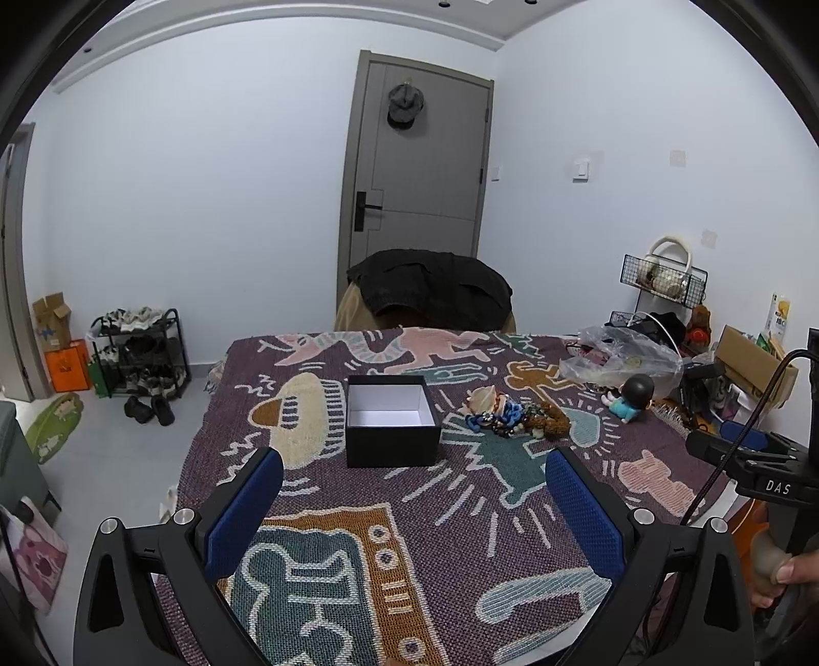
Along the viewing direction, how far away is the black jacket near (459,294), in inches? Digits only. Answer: 35.1
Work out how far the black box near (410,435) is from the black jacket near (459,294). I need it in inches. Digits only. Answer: 24.8
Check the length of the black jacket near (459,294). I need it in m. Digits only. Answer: 0.491
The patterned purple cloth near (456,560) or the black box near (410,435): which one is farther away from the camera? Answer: black box
